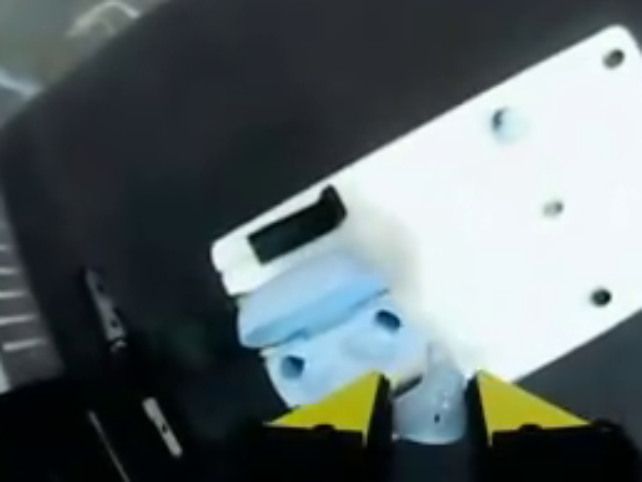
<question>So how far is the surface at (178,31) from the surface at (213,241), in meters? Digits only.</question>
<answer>0.153</answer>
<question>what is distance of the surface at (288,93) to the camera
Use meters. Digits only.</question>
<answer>0.330</answer>
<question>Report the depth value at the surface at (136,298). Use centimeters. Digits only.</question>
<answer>36.0</answer>
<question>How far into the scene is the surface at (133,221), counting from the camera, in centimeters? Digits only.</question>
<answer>36.1</answer>
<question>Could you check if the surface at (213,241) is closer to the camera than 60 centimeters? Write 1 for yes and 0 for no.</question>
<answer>1</answer>
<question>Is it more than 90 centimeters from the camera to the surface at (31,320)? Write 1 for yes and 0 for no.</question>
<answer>0</answer>
